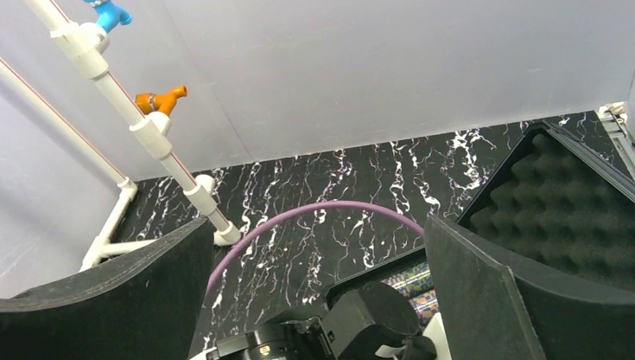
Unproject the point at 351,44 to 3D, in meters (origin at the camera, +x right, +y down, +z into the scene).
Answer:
(0.062, -0.248, 0.681)

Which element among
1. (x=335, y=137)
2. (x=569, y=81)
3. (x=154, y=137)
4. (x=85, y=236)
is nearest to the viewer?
(x=154, y=137)

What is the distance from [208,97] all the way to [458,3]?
0.524 meters

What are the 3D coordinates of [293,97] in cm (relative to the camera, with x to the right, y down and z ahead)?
(-5.0, -17.3, 78.3)

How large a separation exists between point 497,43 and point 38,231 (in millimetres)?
1003

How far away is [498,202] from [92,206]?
0.929 metres

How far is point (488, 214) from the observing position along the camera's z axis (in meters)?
0.523

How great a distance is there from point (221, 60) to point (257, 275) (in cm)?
42.5

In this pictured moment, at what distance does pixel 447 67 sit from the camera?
0.688 meters

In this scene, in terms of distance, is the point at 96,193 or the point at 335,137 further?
the point at 96,193

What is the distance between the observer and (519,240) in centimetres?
47.8

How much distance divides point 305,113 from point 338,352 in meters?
0.580

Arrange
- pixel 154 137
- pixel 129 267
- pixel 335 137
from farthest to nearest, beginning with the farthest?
pixel 335 137 → pixel 154 137 → pixel 129 267

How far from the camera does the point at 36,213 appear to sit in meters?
0.819

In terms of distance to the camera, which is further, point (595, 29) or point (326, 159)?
point (326, 159)

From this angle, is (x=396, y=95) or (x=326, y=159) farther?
(x=326, y=159)

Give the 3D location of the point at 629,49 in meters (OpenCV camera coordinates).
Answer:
(0.535, -0.223, 0.622)

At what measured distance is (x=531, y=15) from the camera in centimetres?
60.2

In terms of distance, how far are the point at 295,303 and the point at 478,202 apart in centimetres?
34.1

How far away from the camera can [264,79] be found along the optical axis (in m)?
0.759

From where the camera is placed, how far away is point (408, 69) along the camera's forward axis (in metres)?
0.702

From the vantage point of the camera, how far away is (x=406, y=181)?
2.423 ft

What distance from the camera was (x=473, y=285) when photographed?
0.101 meters
